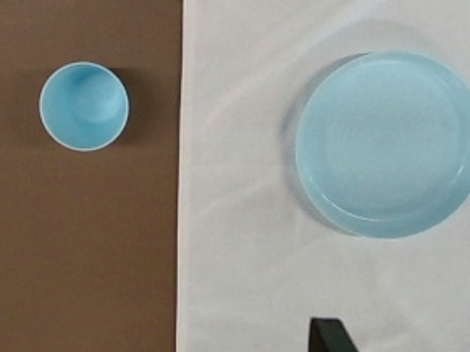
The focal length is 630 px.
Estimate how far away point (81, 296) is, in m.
0.649
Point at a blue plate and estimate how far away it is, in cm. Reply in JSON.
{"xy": [390, 142], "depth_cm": 61.9}
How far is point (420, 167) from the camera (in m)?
0.622
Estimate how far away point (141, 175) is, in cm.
63.1
